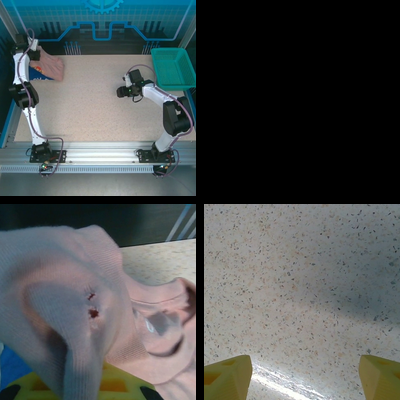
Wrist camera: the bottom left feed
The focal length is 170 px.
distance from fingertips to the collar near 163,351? Roughly 7.0 inches.
